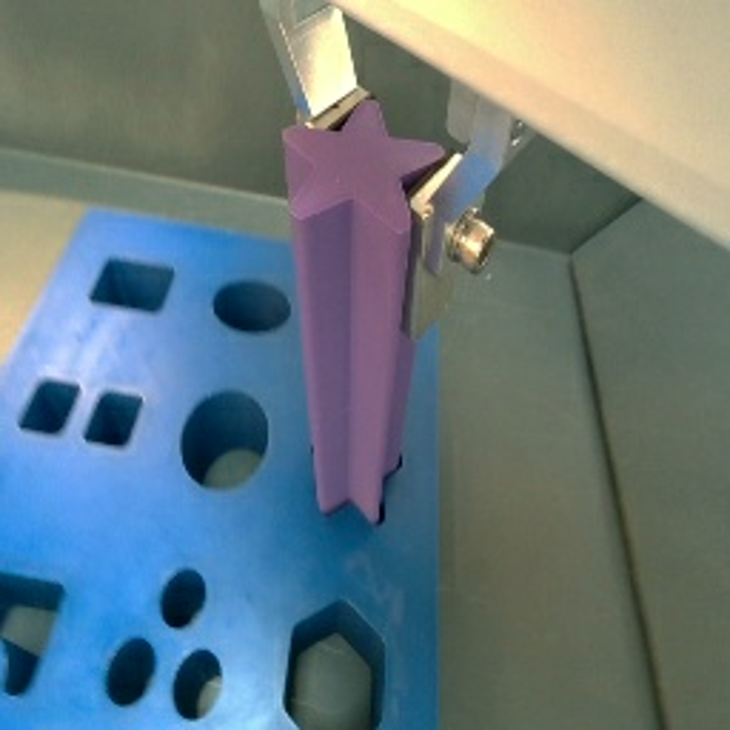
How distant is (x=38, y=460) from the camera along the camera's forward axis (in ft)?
0.67

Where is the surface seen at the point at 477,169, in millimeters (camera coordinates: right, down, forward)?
(28, -34, 102)

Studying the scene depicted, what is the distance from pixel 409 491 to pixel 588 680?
0.402 ft

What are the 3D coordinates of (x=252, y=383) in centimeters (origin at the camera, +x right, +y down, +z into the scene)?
(-5.5, 0.7, 23.4)

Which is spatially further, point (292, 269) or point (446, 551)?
point (292, 269)

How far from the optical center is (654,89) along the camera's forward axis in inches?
2.41

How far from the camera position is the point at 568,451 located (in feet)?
0.95

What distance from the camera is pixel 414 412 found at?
0.23 meters

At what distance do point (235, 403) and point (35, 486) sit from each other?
9.3 cm

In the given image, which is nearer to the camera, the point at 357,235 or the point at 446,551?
the point at 357,235

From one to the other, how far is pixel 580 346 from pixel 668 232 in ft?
0.26

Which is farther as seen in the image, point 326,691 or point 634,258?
point 634,258

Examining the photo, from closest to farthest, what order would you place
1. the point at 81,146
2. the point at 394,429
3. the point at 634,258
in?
1. the point at 394,429
2. the point at 634,258
3. the point at 81,146

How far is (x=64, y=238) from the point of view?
0.33 m

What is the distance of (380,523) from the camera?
0.680 ft

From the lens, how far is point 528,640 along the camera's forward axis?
0.768 feet

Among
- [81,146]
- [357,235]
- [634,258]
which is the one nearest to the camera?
[357,235]

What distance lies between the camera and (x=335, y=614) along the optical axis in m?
0.20

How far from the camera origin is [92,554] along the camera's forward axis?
18.8cm

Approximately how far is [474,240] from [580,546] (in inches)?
8.19

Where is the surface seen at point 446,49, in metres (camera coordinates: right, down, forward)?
(0.016, -0.042, 0.078)

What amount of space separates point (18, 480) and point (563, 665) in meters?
0.27
